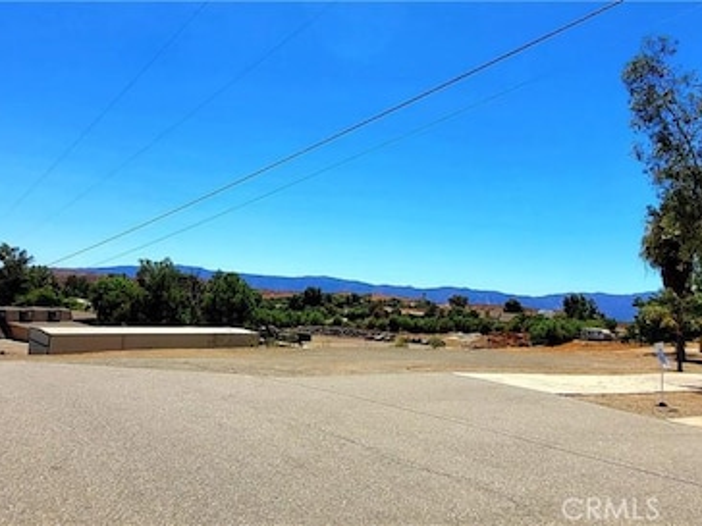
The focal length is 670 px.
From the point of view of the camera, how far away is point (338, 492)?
23.6ft

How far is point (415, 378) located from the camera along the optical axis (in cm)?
1929

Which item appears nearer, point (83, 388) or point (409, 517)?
point (409, 517)

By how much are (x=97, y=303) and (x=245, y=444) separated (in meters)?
70.2

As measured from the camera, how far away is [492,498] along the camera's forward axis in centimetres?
721

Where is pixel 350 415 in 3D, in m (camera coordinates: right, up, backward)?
(-0.01, -2.76, -12.22)

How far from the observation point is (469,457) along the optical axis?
359 inches

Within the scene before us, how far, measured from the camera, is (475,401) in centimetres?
1507

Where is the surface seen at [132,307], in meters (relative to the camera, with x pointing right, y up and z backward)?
(-22.24, -4.52, -69.23)

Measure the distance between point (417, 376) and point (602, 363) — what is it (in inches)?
581

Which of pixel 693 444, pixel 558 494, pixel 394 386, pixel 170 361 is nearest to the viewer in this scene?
pixel 558 494

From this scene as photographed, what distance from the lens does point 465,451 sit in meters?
9.52

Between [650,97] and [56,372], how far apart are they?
2040 cm

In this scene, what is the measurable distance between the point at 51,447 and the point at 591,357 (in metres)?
31.5

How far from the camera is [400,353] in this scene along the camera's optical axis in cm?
3304

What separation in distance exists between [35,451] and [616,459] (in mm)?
7806

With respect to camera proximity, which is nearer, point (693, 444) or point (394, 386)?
point (693, 444)

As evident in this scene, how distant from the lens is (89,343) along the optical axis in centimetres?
3101

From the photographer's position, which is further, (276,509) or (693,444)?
(693,444)

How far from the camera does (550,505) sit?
707 centimetres

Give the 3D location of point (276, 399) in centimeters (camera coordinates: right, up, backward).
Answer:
(-150, -278, -1372)

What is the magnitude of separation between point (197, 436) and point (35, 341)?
2774cm

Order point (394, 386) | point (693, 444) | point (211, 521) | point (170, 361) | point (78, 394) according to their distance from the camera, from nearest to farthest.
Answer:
point (211, 521) → point (693, 444) → point (78, 394) → point (394, 386) → point (170, 361)
